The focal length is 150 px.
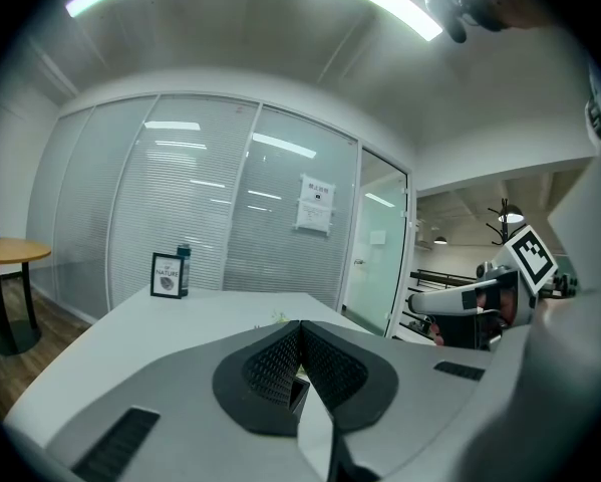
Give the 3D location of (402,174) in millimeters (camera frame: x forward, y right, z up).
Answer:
(1823, 1450, 958)

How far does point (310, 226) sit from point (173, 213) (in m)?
1.129

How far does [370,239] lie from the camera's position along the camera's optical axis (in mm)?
2035

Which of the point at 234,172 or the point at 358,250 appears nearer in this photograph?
the point at 234,172

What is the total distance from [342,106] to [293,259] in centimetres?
190.5

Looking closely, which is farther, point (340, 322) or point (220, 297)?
point (220, 297)

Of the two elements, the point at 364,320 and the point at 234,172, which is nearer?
the point at 234,172

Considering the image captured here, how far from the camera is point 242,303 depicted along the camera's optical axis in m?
0.699

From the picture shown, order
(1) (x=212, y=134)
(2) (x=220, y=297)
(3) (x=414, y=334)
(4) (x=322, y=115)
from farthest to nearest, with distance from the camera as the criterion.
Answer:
(3) (x=414, y=334), (4) (x=322, y=115), (1) (x=212, y=134), (2) (x=220, y=297)

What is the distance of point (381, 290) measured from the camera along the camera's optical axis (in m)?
1.822

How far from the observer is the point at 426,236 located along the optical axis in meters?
3.861

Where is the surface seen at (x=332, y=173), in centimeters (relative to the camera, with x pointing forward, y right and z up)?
(139.5, 31.2, 66.3)

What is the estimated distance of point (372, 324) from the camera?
1805 millimetres

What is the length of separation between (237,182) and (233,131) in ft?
1.674

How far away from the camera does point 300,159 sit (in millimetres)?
1292

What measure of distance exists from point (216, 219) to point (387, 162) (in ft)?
6.795

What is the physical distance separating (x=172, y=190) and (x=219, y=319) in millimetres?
1089

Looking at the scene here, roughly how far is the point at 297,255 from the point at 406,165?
2.019 m

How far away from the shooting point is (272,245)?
1.210 meters

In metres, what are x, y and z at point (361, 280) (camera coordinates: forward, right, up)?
(2.039, 0.877, -0.566)

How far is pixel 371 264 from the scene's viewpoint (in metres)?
1.975

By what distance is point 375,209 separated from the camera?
200.9cm

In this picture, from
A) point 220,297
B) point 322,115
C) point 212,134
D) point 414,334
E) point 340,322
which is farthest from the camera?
point 414,334
